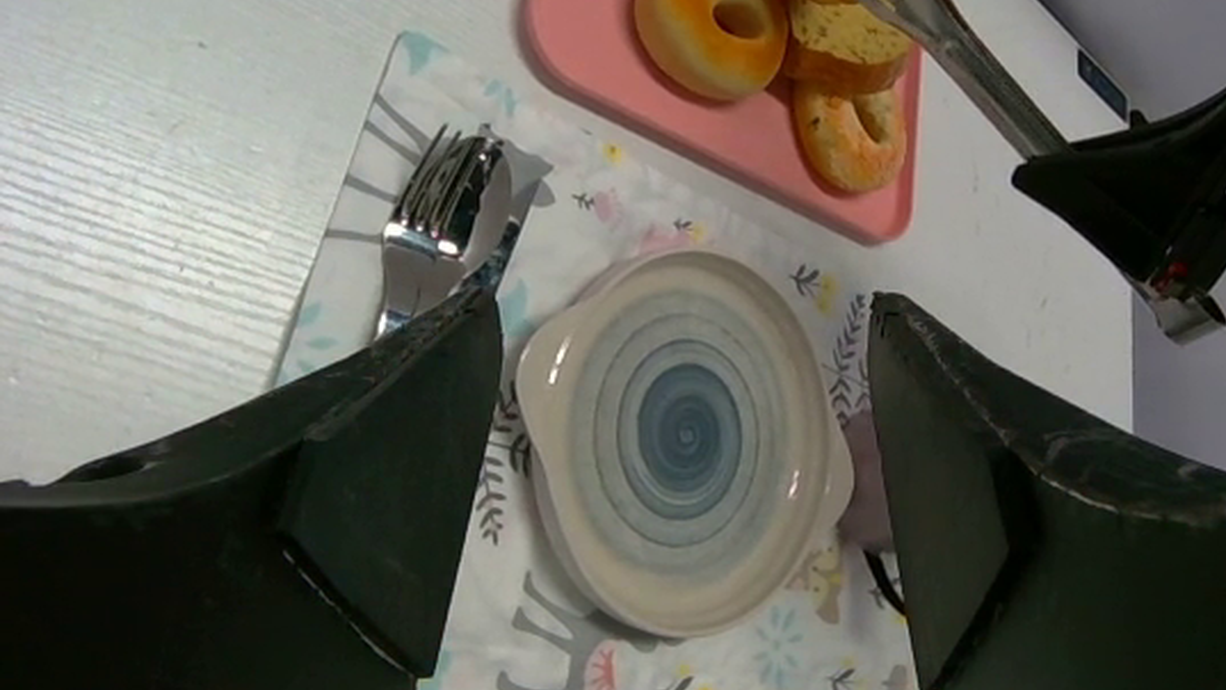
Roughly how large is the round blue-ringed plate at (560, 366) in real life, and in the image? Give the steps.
True span ≈ 18.7 cm
Opposite edges: (625, 264), (736, 620)
Span in pixels = √((736 − 625)² + (620 − 264)²) = 373 px
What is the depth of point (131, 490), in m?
0.064
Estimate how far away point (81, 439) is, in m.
0.292
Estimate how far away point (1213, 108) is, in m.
0.380
